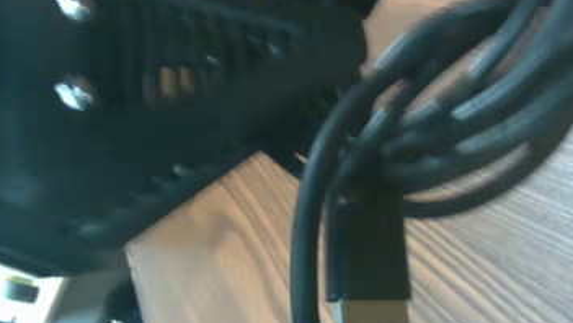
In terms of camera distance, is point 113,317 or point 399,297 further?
point 113,317

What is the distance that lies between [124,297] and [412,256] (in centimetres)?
201.2

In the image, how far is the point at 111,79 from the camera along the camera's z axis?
109 millimetres

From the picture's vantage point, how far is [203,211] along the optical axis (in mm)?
603

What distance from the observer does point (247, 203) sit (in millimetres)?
511

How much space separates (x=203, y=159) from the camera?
0.117m

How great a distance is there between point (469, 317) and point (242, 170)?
337 millimetres

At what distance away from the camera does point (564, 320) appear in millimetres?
205

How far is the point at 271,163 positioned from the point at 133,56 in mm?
383

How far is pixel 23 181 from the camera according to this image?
3.77 inches

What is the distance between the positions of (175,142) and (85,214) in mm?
26

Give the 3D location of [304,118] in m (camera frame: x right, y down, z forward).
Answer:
(0.004, -0.010, 0.120)

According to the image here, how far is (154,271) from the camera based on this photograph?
67.2 cm

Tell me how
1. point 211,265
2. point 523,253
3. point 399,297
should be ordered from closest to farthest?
point 399,297 < point 523,253 < point 211,265

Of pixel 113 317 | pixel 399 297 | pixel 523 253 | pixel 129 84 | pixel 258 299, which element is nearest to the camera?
pixel 399 297

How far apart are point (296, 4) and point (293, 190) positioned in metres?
0.325

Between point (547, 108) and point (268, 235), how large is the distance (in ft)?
1.230

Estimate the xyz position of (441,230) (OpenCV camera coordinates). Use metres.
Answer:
(0.084, 0.038, 0.281)

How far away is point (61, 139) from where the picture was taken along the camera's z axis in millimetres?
98

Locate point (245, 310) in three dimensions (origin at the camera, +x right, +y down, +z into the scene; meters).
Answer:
(-0.033, 0.124, 0.435)

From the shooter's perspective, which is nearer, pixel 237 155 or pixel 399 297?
pixel 399 297

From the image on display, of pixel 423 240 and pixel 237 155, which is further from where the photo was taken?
pixel 423 240

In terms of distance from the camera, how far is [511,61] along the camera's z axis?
0.279 ft
